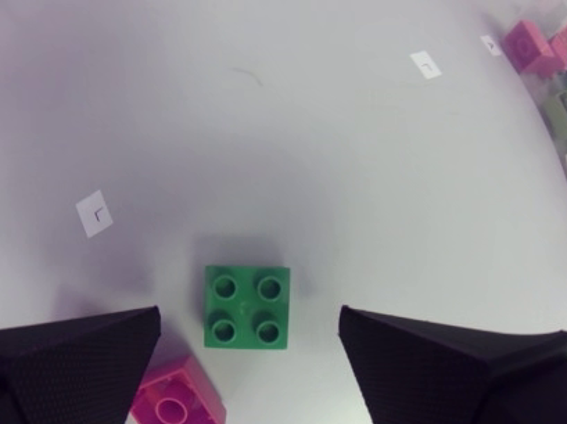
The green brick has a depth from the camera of 4.5 in.
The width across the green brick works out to 1.2 in.
